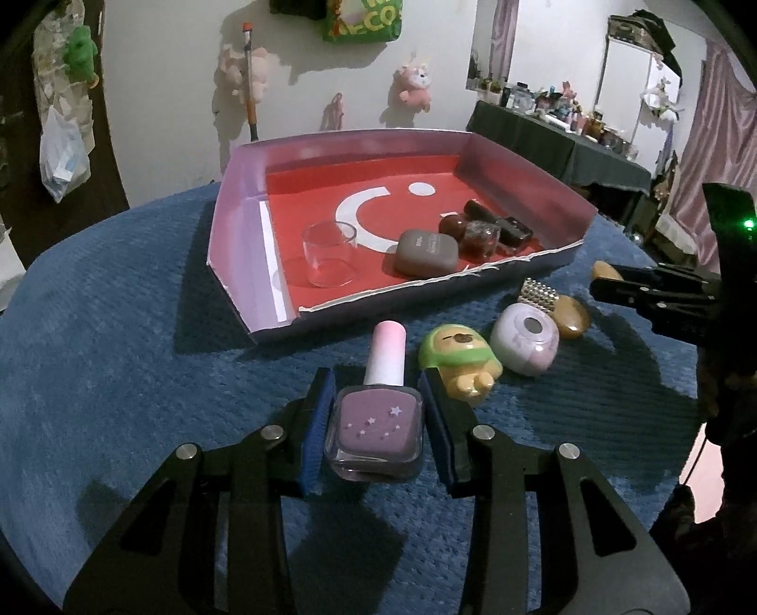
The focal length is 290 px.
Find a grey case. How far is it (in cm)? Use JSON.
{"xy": [426, 251], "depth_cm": 21.4}
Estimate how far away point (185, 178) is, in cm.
104.7
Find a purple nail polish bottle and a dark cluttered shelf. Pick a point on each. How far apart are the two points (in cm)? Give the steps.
Purple nail polish bottle: pixel (376, 428), depth ~ 9.6 cm
Dark cluttered shelf: pixel (558, 142), depth ~ 90.2 cm
Offset across the image ~ 103.3 cm
Depth offset = 90.2 - 9.6 = 80.6 cm
Distance = sqrt(offset across the image**2 + depth offset**2) = sqrt(103.3**2 + 80.6**2) = 131.0 cm
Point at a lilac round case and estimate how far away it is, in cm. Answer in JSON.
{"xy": [524, 338], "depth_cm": 15.9}
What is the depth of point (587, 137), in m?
1.19
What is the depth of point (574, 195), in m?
0.23
